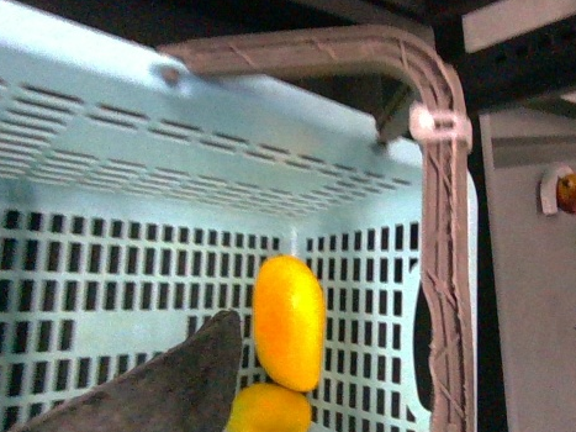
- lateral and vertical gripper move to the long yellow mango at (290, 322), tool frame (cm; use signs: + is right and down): (-7, 22)
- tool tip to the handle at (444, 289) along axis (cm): 6
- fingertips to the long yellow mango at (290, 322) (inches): 13
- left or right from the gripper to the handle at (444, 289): right
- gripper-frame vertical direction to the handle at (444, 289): down
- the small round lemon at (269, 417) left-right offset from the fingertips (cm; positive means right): -8
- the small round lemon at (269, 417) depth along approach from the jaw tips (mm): 199
